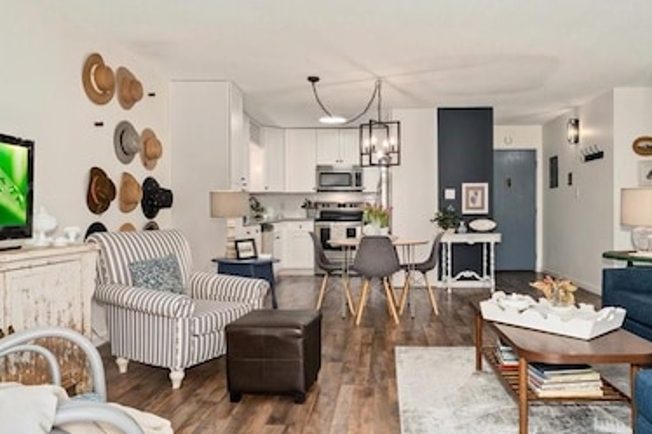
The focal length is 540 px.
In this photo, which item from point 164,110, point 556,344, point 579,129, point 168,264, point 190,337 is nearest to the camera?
point 556,344

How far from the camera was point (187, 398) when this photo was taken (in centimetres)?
326

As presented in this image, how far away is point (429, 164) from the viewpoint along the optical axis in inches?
294

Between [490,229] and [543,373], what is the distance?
453 centimetres

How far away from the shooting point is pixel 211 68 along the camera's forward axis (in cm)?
572

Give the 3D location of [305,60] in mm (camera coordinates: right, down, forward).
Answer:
(-174, -1495, 5275)

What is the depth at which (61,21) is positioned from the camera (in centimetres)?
429

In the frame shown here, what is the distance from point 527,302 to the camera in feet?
9.72

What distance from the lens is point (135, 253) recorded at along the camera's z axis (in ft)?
13.3

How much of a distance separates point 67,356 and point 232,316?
40.2 inches

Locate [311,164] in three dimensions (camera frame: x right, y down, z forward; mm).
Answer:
(-226, -894, 9447)

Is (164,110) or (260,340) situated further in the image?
(164,110)

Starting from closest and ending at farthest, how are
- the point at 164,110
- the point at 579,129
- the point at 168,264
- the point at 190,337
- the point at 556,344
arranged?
1. the point at 556,344
2. the point at 190,337
3. the point at 168,264
4. the point at 164,110
5. the point at 579,129

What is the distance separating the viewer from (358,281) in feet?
26.6

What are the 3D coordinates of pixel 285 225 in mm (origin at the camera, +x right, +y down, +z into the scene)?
(-653, 153, 9135)

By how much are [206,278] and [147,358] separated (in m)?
0.91

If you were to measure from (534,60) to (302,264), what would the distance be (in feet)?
17.4

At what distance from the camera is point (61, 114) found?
168 inches

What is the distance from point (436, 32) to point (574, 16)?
105 centimetres

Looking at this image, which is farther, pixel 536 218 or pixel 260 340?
pixel 536 218

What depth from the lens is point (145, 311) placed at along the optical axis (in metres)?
3.56

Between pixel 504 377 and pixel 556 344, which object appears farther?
pixel 504 377

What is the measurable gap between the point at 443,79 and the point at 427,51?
108 cm
